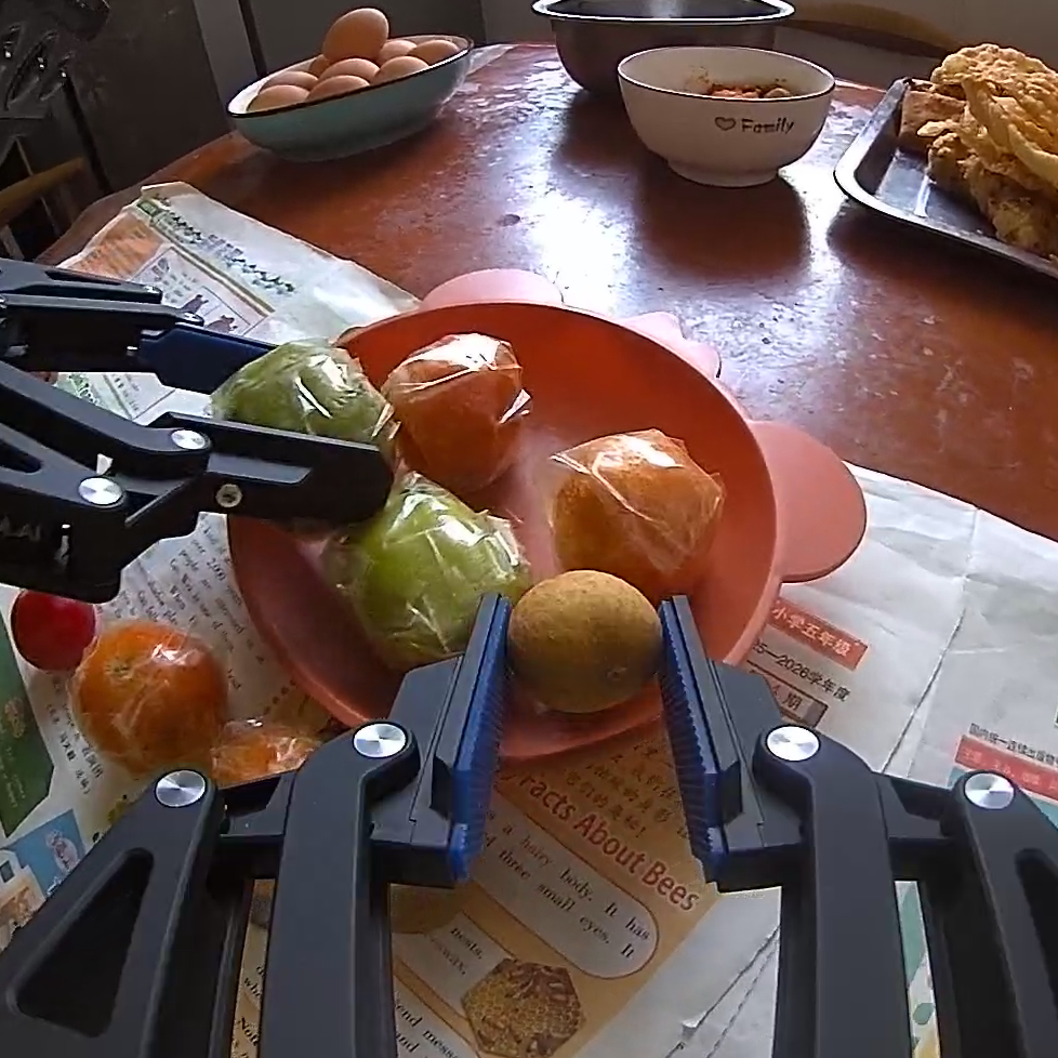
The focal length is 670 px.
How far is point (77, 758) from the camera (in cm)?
13.6
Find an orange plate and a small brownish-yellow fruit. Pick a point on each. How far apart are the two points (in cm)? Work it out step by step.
Orange plate: at (599, 377), depth ≈ 20.4 cm
Small brownish-yellow fruit: at (581, 639), depth ≈ 10.6 cm
Difference across the image ≈ 5.5 cm
Depth difference = 20.4 - 10.6 = 9.8 cm
Straight-line distance = √(difference across the image² + depth difference²) = √(5.5² + 9.8²) = 11.2 cm
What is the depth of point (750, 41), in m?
0.358
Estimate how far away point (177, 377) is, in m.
0.166
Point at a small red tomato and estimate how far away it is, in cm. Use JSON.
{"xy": [52, 630], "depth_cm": 14.6}
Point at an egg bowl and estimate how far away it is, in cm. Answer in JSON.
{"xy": [388, 113], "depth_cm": 37.7}
